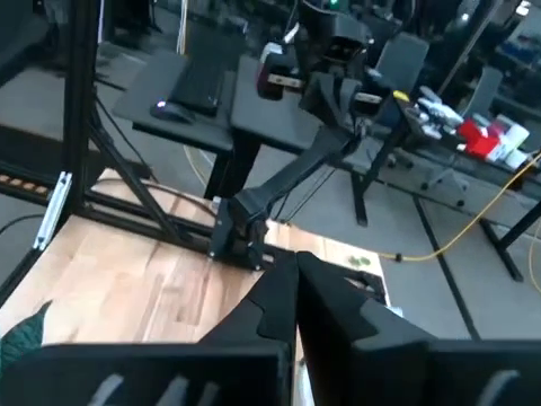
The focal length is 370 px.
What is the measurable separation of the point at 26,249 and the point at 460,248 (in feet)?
10.410

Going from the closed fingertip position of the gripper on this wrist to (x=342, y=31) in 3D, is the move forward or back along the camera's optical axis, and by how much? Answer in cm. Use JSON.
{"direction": "forward", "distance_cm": 35.5}

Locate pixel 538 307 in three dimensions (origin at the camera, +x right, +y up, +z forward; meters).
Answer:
(2.036, -0.794, 2.775)

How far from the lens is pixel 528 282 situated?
3024mm

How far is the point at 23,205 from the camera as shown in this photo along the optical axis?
0.752 m

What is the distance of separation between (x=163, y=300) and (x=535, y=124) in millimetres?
3573

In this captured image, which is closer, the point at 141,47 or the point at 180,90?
the point at 180,90

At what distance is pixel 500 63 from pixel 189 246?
4238 millimetres

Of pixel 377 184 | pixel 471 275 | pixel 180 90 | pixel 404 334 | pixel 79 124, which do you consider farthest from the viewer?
pixel 377 184

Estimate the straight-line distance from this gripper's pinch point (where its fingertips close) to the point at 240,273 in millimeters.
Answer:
731

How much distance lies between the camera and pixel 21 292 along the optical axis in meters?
0.612

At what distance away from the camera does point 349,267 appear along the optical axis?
3.173 feet

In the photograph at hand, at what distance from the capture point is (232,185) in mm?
1230

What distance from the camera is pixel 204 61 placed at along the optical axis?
154.0 centimetres

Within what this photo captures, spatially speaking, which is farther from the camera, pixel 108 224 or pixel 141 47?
pixel 141 47

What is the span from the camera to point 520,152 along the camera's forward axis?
2.546 meters

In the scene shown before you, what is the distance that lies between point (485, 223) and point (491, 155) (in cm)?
131.7

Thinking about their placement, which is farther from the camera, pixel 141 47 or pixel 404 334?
pixel 141 47

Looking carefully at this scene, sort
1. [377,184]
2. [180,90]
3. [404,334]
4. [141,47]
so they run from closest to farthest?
[404,334], [180,90], [377,184], [141,47]

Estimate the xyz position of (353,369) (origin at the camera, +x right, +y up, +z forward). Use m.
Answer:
(0.013, -0.026, 0.058)

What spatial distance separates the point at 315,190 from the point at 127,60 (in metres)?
2.310

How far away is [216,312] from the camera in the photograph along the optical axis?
722 mm

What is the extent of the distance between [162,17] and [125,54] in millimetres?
540

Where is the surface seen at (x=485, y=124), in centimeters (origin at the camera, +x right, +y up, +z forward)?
(158.2, 57.8, 269.6)

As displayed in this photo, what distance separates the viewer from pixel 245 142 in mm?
1138

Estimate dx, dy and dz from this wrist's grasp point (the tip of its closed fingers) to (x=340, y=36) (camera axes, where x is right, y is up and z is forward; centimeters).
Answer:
(8.0, 23.0, 35.4)

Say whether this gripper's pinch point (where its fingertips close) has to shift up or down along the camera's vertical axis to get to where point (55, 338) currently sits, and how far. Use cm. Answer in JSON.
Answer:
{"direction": "down", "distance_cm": 19.9}
